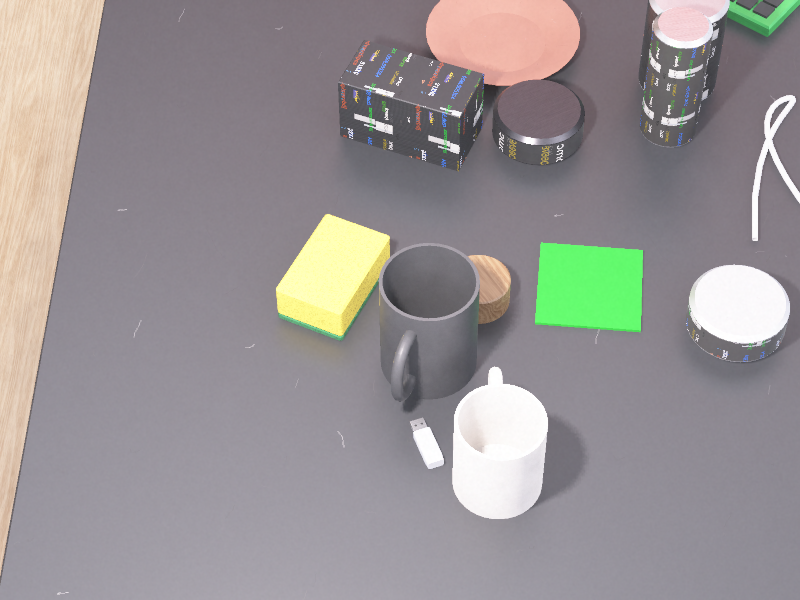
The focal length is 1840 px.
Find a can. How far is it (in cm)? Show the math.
Position in the image: (737, 313)
Edges: (688, 302), (786, 324)
Size in pixels = sqrt((786 - 688)^2 + (324 - 302)^2) = 100 px
Actual size: about 8.4 cm
Distance = focal length * actual size / size in pixels = 1840 * 8.4 / 100 = 154.6 cm
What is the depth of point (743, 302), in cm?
155.9
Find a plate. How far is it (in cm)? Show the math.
Position in the image: (504, 37)
Edges: (428, 43), (578, 43)
Size in pixels = 578 - 428 = 150 px
Actual size: about 14.5 cm
Distance = focal length * actual size / size in pixels = 1840 * 14.5 / 150 = 177.9 cm
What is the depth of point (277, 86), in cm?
177.4
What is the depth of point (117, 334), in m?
1.586
